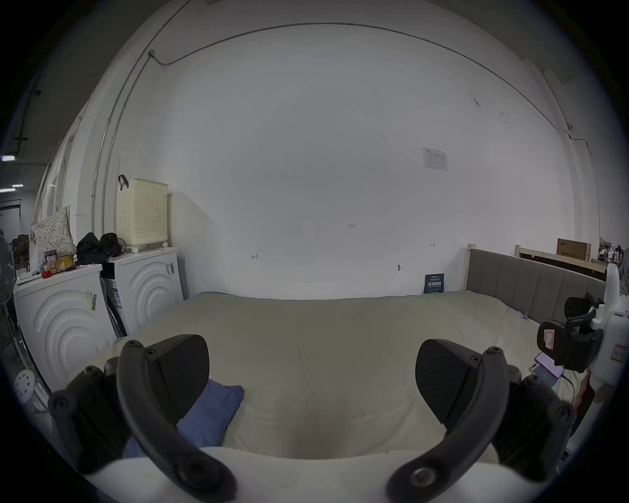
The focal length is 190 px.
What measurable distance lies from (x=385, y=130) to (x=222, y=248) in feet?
4.641

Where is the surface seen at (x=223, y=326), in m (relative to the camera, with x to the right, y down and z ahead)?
(-0.427, 0.347, 0.761)

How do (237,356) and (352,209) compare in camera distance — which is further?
(352,209)

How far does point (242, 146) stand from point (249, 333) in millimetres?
1189

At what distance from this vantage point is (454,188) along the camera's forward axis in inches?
42.67

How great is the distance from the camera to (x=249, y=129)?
3.608 feet

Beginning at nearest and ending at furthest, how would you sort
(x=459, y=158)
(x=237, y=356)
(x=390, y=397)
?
(x=390, y=397) → (x=237, y=356) → (x=459, y=158)

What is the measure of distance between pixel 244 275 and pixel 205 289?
37.1cm

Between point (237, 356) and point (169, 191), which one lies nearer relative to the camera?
point (237, 356)

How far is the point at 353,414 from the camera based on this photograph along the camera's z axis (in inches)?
13.18

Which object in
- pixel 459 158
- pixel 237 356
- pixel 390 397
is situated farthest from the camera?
pixel 459 158

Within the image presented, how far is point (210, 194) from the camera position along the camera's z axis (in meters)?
1.165

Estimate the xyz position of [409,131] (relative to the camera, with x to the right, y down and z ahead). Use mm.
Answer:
(685, -876, 1050)

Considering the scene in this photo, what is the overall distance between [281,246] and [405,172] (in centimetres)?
98.2

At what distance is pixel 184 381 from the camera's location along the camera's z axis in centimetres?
5.3

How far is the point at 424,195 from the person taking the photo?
43.59 inches

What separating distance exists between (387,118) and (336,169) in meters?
0.586

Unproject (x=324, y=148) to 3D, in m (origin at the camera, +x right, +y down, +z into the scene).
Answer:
(0.066, -0.686, 1.103)

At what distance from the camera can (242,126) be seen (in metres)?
1.096

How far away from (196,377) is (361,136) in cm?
137.3

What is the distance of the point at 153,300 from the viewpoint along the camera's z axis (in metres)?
0.828

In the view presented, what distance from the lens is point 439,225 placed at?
112.5cm
